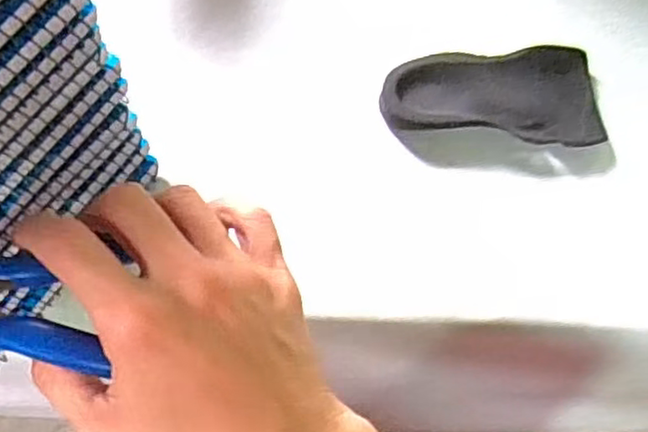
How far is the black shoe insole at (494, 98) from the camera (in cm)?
35.2
